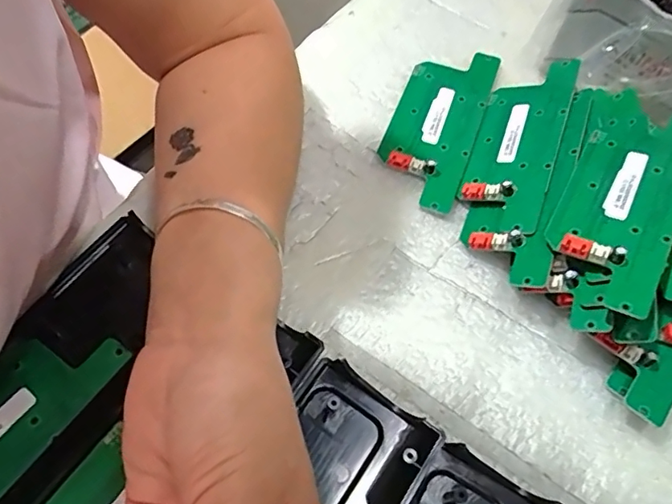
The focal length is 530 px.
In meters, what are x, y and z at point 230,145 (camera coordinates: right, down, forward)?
(-0.047, -0.048, 0.238)

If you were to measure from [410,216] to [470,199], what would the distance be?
0.120 feet

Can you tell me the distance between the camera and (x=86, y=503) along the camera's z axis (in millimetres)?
229

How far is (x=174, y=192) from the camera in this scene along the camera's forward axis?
0.781 ft

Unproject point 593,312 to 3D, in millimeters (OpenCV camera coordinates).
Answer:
(125, 29, 258)

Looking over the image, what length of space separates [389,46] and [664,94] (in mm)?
178

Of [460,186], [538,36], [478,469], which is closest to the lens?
[478,469]

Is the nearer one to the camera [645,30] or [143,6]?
[143,6]

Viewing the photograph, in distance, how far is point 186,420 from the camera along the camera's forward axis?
172mm

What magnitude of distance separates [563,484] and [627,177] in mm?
159

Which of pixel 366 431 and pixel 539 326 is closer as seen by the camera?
pixel 366 431

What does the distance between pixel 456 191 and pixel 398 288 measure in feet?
0.234

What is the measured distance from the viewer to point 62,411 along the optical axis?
24.7 centimetres

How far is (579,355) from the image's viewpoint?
11.06 inches

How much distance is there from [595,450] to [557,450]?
1.9cm

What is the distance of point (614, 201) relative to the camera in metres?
0.275

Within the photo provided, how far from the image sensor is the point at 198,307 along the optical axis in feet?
0.631

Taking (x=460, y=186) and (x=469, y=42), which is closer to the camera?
(x=460, y=186)

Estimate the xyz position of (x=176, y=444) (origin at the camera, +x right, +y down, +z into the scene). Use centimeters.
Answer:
(-5.1, 6.2, 17.1)

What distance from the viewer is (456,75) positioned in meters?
0.364

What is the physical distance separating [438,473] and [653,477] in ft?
0.344

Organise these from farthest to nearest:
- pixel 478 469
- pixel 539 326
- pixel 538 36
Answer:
pixel 538 36, pixel 539 326, pixel 478 469

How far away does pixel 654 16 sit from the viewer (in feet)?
1.006
